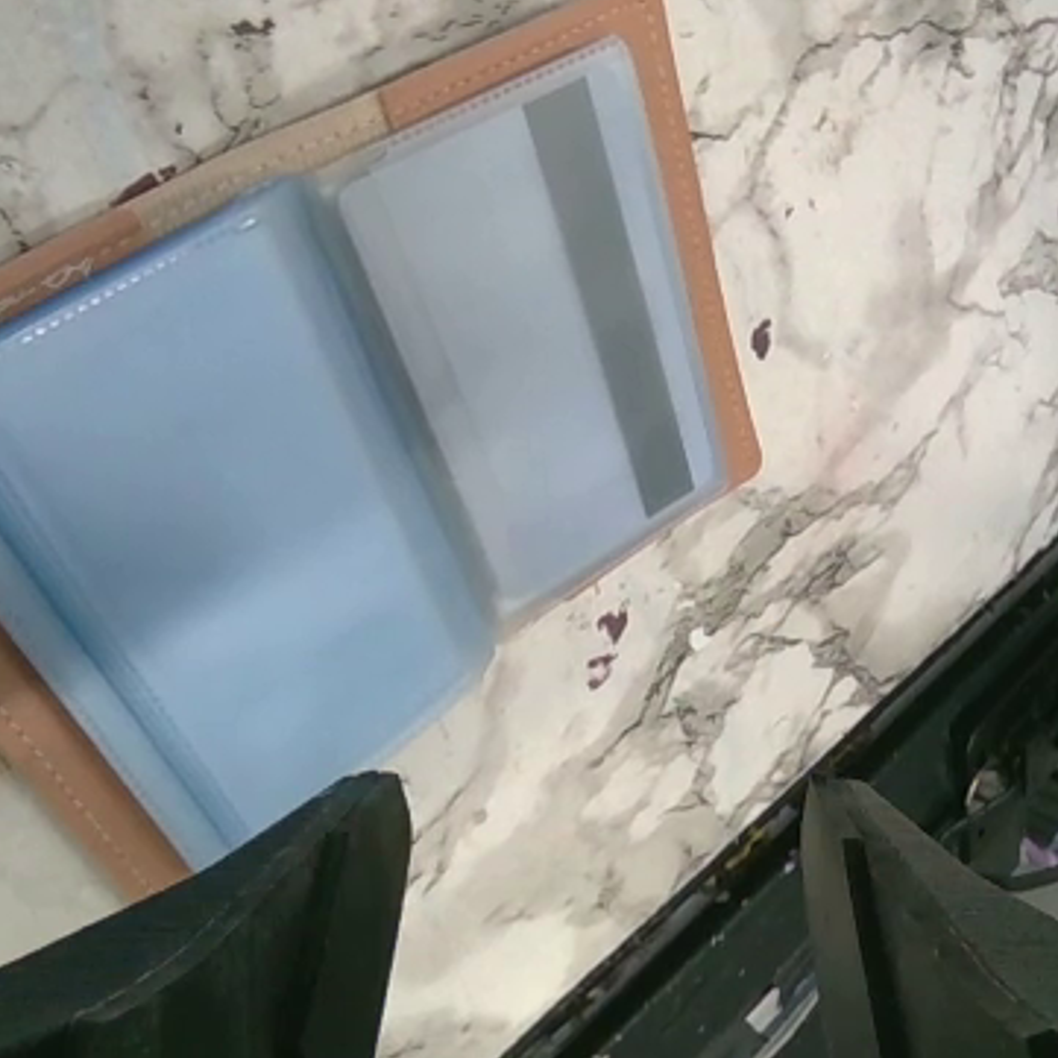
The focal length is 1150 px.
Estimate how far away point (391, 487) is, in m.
0.20
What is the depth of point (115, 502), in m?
0.16
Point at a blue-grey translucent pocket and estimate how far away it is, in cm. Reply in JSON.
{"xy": [256, 482], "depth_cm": 17.8}
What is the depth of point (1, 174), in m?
0.15
